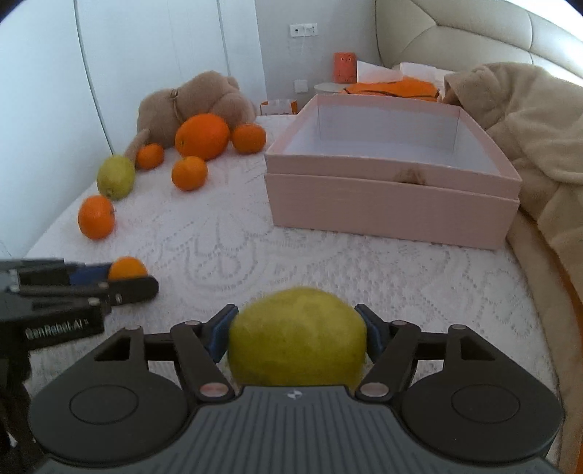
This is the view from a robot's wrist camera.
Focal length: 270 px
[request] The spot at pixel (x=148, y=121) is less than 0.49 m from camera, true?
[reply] yes
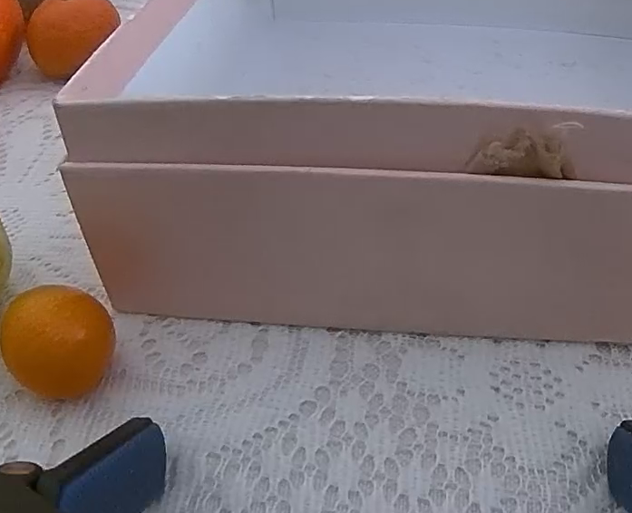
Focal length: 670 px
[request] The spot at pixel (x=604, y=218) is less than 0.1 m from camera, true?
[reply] no
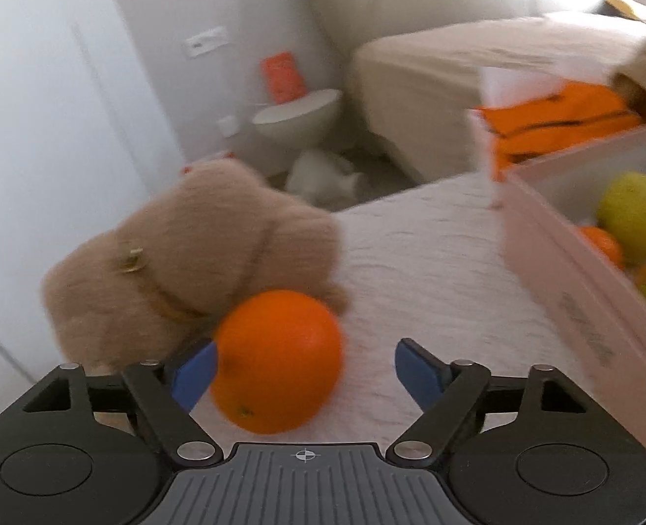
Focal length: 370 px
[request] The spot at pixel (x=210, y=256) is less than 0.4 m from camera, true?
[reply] yes
